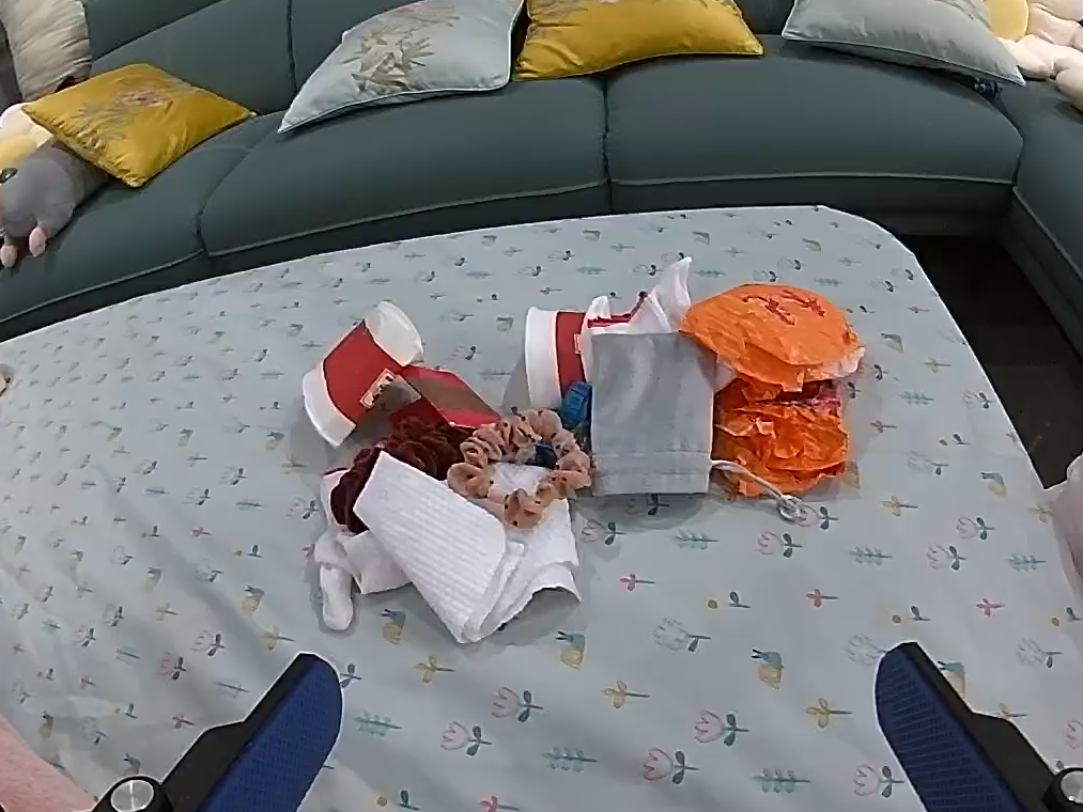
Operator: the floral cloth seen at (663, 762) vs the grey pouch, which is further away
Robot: grey pouch
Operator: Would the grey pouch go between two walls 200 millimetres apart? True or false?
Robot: True
